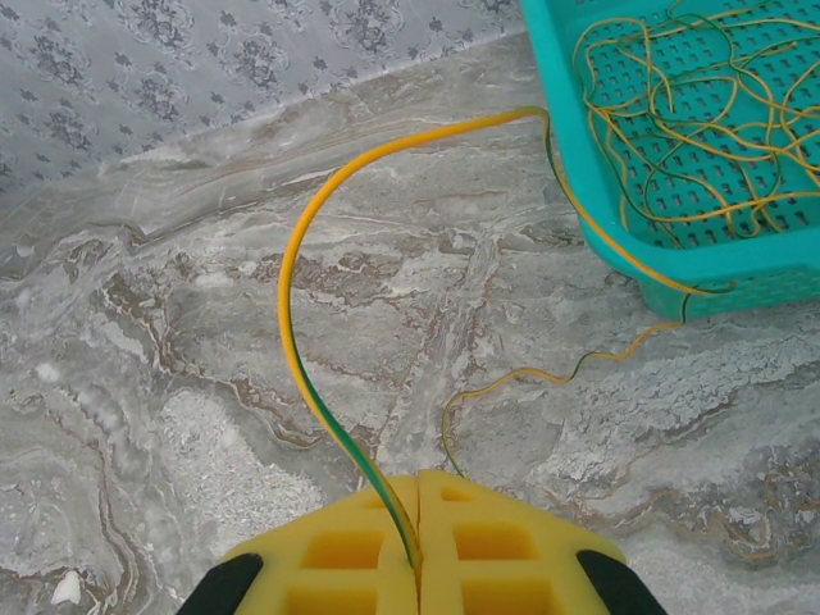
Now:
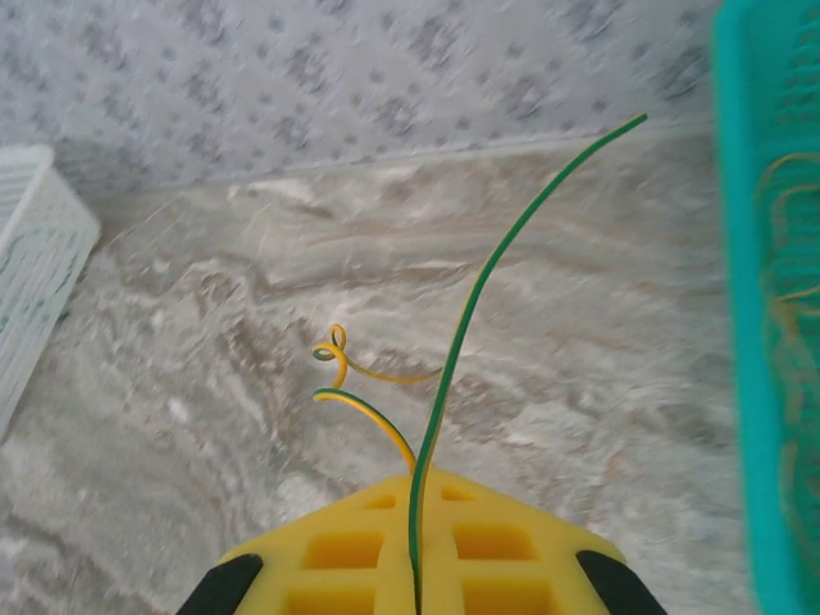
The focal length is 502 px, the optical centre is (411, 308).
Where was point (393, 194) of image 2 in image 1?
[263, 134]
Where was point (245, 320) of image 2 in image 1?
[120, 272]
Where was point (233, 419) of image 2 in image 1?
[111, 361]
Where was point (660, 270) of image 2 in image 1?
[506, 131]
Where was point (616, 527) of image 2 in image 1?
[501, 334]
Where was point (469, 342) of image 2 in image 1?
[345, 228]
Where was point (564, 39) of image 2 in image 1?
out of view
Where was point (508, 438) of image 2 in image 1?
[390, 294]
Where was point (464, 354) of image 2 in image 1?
[341, 238]
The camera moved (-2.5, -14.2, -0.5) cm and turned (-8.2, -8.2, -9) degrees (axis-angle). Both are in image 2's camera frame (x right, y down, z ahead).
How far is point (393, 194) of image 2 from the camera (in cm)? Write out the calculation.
Match in image 1: (263, 134)
Lens distortion: small
Without the rotation = (263, 134) rotated by (8.2, 8.2, 9) degrees = (367, 39)
Disparity in y = 39 - 194 = -155 px
Pixels from centre = 39 - 308 = -269 px
Depth = (focal length * move down - pixels from centre * move ahead) / disparity = (502 * (-14.2) - (-269) * (-0.5)) / (-155) = (-7128.4 - 134.5) / (-155) = -7262.9 / (-155) = 46.9 cm
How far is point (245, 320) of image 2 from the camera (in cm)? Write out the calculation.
Match in image 1: (120, 272)
Lens distortion: small
Without the rotation = (120, 272) rotated by (8.2, 8.2, 9) degrees = (217, 165)
Disparity in y = 165 - 320 = -155 px
Pixels from centre = 165 - 308 = -143 px
Depth = (focal length * move down - pixels from centre * move ahead) / disparity = (502 * (-14.2) - (-143) * (-0.5)) / (-155) = (-7128.4 - 71.5) / (-155) = -7199.9 / (-155) = 46.5 cm
